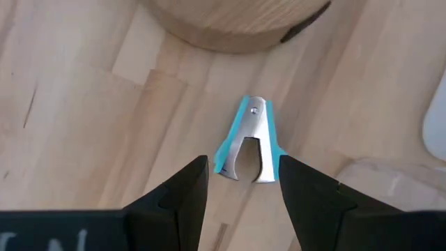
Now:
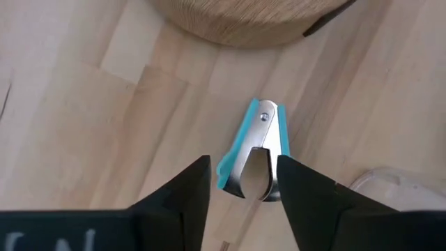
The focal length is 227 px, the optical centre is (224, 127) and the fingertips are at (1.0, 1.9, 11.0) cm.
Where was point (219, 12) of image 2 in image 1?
[207, 26]
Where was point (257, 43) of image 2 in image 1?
[242, 49]
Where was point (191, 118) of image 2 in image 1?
[191, 114]
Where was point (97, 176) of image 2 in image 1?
[109, 169]
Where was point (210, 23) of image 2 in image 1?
[202, 34]
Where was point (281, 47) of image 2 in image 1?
[267, 50]
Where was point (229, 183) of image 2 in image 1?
[225, 167]
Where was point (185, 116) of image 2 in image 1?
[185, 112]
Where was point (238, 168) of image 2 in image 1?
[233, 154]
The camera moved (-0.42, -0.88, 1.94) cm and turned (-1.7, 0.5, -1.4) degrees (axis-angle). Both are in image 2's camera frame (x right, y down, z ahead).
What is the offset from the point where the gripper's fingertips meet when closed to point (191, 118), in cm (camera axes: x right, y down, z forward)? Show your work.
Same point in image 1: (191, 114)
Lens distortion: small
Without the rotation = (191, 114) rotated by (1.7, -0.5, 1.4) degrees = (189, 106)
Disparity in y = 106 - 118 = -12 px
Pixels from centre = 106 - 127 = -21 px
Depth = (focal length × move down - pixels from centre × move ahead) / disparity = (227 × (-0.88) - (-21) × 1.94) / (-12) = (-199.76 - (-40.74)) / (-12) = -159.02 / (-12) = 13.3 cm
Right of the camera = (x - centre x) × depth / focal length = (191 - 224) × 13.3 / 227 = -1.9 cm
Down from the camera = (y - centre y) × depth / focal length = (118 - 127) × 13.3 / 227 = -0.5 cm
Offset = (right, down, depth) - fingertips = (-1.9, -0.5, 13.3) - (1.0, 1.9, 11.0) = (-2.9, -2.4, 2.3) cm
If I closed now, would that point be between the fingertips? no
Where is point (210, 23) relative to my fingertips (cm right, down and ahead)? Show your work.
Same point in image 1: (202, 34)
Lens distortion: small
Without the rotation = (202, 34) rotated by (1.7, -0.5, 1.4) degrees = (202, 25)
Disparity in x = 202 - 210 = -8 px, too small to triangulate
Depth ≈ 10.6 cm
Right of the camera = (x - centre x) × depth / focal length = (210 - 224) × 10.6 / 227 = -0.7 cm
Down from the camera = (y - centre y) × depth / focal length = (23 - 127) × 10.6 / 227 = -4.9 cm
Offset = (right, down, depth) - fingertips = (-0.7, -4.9, 10.6) - (1.0, 1.9, 11.0) = (-1.7, -6.8, -0.4) cm
If I closed now, would that point be between the fingertips? no
